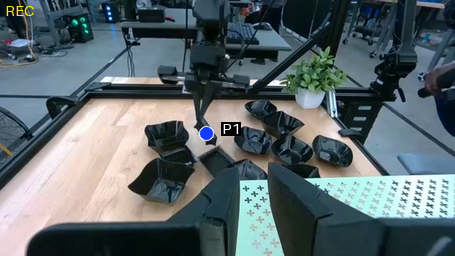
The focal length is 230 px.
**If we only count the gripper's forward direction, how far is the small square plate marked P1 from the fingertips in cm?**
32.9 cm

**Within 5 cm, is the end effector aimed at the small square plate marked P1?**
No

